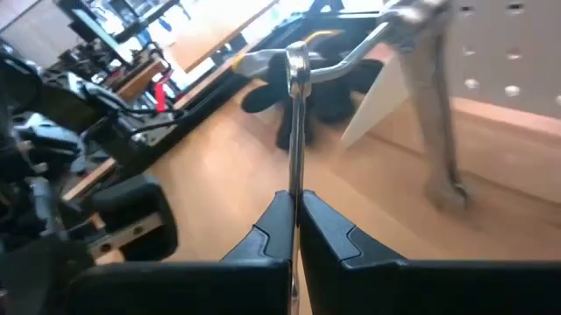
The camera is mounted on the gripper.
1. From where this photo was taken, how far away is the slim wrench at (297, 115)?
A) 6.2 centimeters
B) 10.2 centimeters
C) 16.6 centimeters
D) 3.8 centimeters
B) 10.2 centimeters
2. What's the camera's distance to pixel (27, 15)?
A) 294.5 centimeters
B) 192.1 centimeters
A) 294.5 centimeters
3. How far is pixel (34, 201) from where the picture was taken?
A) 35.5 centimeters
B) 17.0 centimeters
B) 17.0 centimeters
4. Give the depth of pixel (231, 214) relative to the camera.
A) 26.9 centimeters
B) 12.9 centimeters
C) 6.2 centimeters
A) 26.9 centimeters
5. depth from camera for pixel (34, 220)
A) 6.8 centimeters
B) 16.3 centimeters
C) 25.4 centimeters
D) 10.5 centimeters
B) 16.3 centimeters
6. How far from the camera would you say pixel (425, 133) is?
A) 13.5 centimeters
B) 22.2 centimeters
A) 13.5 centimeters
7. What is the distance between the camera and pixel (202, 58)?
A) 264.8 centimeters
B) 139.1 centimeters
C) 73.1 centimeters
B) 139.1 centimeters
